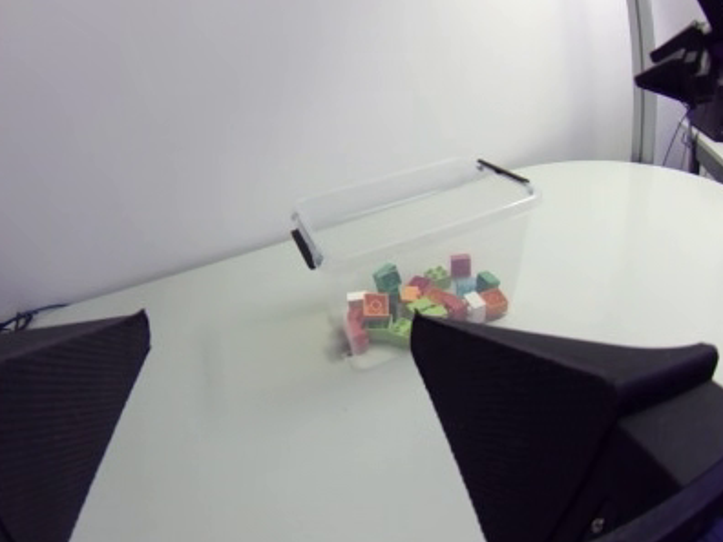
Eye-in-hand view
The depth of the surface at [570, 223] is 28.8 in.
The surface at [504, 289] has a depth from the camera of 20.7 in.
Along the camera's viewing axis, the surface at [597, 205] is 30.5 in out.
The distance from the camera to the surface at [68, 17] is 18.9 in.
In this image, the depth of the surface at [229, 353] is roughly 22.0 in.
